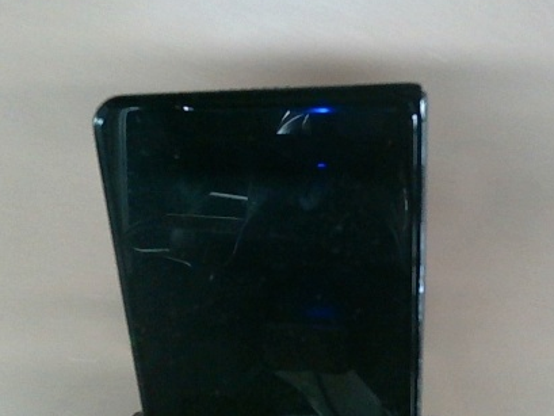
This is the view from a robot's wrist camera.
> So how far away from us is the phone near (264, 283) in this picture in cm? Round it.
12 cm
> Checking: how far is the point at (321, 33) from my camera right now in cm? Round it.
19 cm
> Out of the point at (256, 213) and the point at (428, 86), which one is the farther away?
the point at (428, 86)
